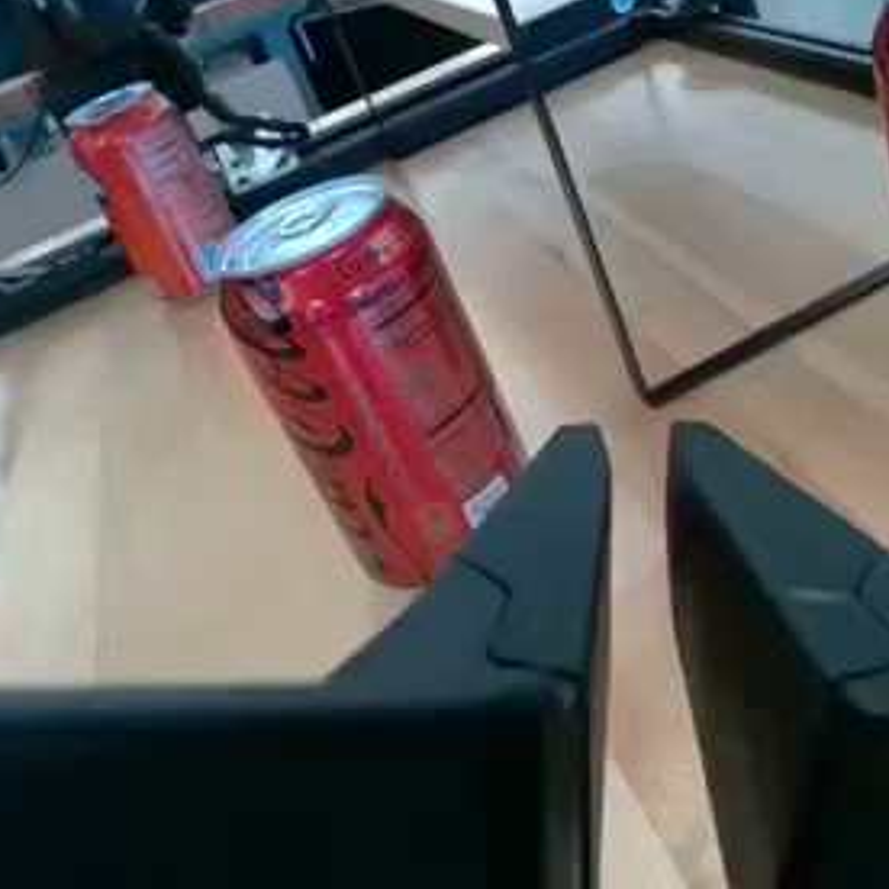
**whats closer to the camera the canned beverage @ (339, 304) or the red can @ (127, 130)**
canned beverage

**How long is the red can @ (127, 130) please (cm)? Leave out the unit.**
11.9

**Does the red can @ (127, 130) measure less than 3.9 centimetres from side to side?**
no

